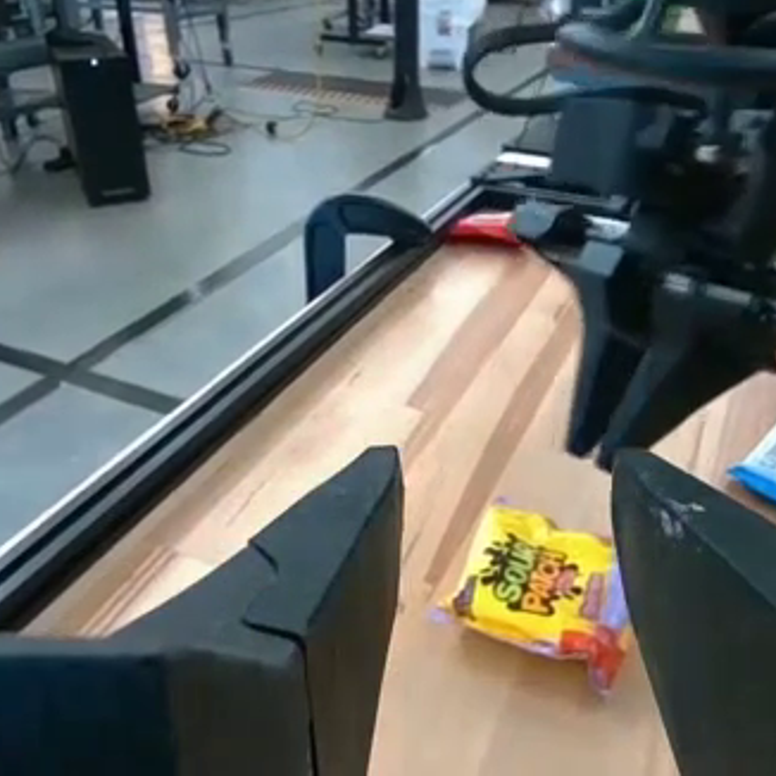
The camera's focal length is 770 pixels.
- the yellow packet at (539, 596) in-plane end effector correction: 0.026 metres right and 0.134 metres down
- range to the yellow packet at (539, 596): 0.298 metres
